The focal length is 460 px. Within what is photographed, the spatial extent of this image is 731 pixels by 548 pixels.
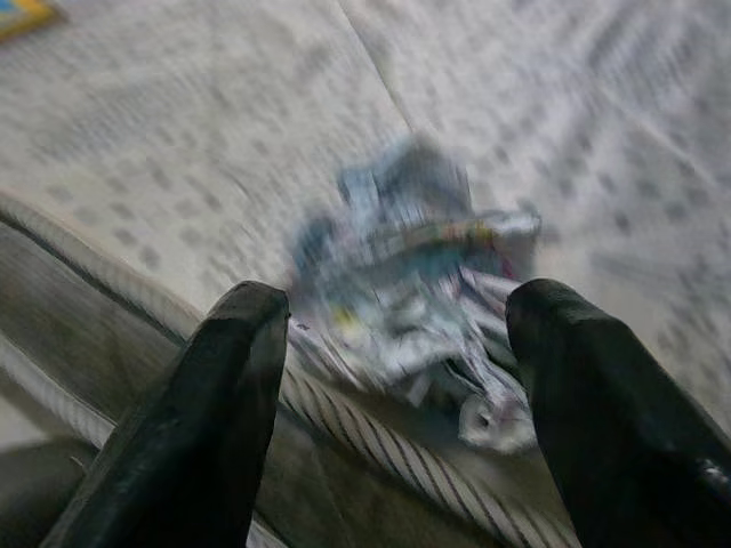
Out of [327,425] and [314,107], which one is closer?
[327,425]

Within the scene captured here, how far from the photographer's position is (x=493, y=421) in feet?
0.364

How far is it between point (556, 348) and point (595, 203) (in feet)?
0.342

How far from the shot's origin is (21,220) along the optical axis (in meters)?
0.193

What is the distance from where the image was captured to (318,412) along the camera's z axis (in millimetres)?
123

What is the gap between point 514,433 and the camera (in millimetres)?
109

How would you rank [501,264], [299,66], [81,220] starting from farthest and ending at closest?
[299,66] → [81,220] → [501,264]

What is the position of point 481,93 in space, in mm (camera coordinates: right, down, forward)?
(55, -86, 223)

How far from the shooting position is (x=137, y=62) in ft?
0.958

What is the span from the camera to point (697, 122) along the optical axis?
0.191m

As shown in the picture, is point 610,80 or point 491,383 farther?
point 610,80

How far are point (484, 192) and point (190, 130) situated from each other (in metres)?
0.145

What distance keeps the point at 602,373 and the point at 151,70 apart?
0.997 feet

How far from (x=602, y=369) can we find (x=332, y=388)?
76 mm

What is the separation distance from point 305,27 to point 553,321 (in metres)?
0.284

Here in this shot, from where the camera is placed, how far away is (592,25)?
26.3cm

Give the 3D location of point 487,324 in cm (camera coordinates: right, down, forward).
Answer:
(3.1, 1.4, 12.0)

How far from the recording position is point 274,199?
0.184 m

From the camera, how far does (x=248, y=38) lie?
298 millimetres

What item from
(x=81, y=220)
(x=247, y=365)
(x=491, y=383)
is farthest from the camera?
(x=81, y=220)

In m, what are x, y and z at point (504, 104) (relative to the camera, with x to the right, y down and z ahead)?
(0.063, -0.077, 0.214)

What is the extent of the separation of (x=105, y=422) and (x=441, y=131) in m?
0.184

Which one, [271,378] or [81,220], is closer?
[271,378]
